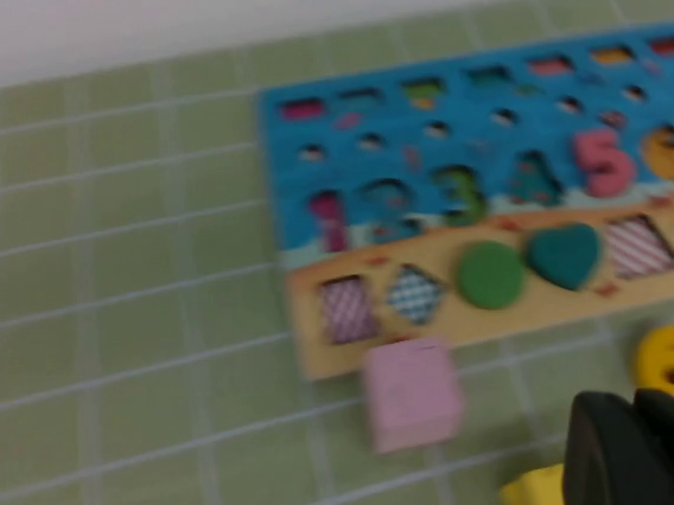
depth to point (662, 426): 0.10 m.
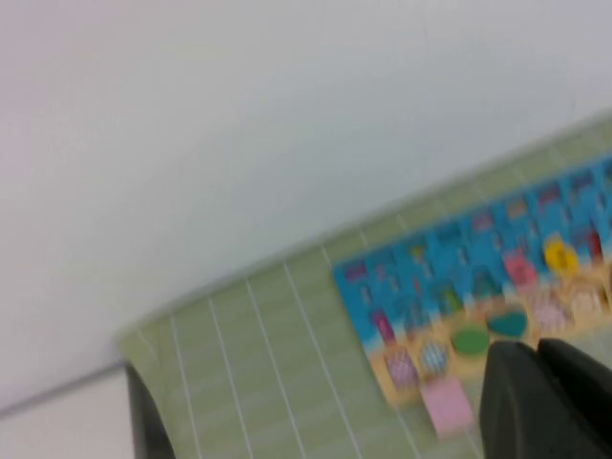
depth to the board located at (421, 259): 0.61 m.
